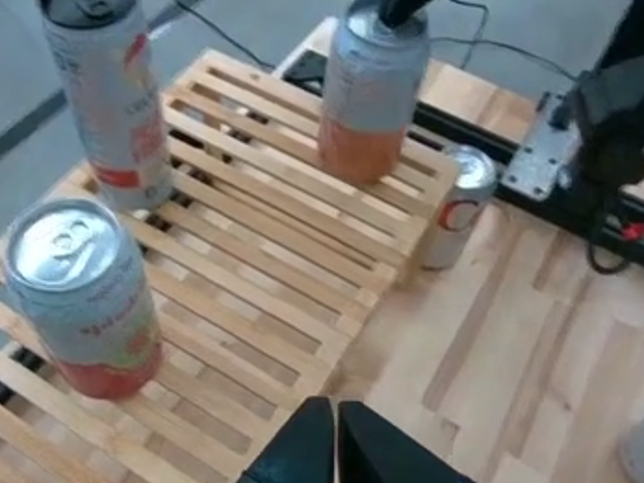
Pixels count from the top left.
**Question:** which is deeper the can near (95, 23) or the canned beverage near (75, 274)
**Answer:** the can

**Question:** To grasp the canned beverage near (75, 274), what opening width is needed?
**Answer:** ~59 mm

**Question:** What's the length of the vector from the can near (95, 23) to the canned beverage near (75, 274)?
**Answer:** ~143 mm

